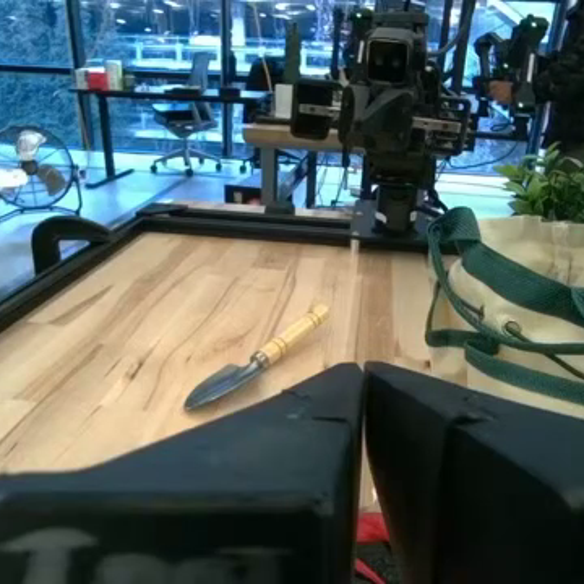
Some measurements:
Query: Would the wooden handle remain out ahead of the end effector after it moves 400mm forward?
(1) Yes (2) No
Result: 2
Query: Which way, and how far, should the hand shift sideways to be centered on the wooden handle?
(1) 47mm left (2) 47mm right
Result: 1
